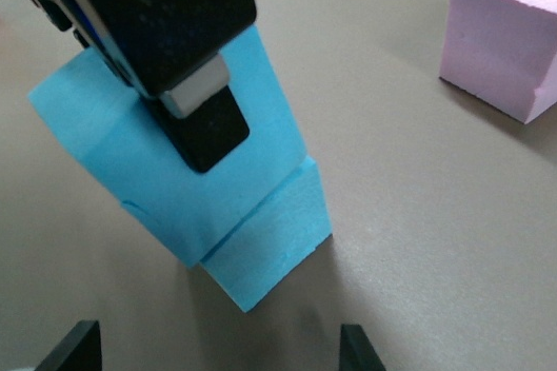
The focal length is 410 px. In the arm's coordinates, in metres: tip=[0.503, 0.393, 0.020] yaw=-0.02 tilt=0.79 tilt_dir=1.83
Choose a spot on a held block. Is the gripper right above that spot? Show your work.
Held block: pixel (150, 156)
Spot straight below the gripper: (245, 350)
Error right in the image ≈ 0.006 m (as if seen from straight overhead; perspective puts the point's pixel left of the landing spot)
Error up in the image ≈ 0.024 m
Image right, in the arm's axes = (cos(yaw), sin(yaw)) = (cos(-0.02), sin(-0.02)) = (1.000, -0.020)
Image up, in the arm's axes = (-sin(yaw), cos(yaw)) = (0.020, 1.000)
Move = error right × image right + error up × image up = 0.006 × (1.000, -0.020) + 0.024 × (0.020, 1.000) = (0.006, 0.024) m
Goal = tip + move = (0.503, 0.393) + (0.006, 0.024) = (0.509, 0.417) m
Distance to move = √(0.006² + 0.024²) = 0.025 m
Lined up (within 0.02 m)? 0.025 ≥ 0.02, so no
